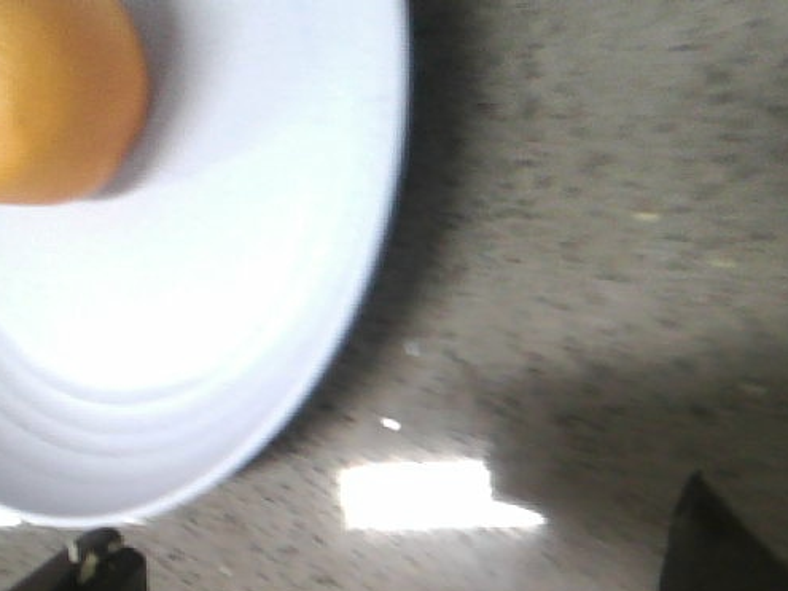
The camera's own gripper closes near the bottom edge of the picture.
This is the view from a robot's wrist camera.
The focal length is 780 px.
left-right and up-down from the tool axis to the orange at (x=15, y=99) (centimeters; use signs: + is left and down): 9, -6
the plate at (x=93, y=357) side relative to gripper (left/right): left
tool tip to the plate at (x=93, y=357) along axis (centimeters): 13
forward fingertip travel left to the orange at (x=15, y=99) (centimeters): 10
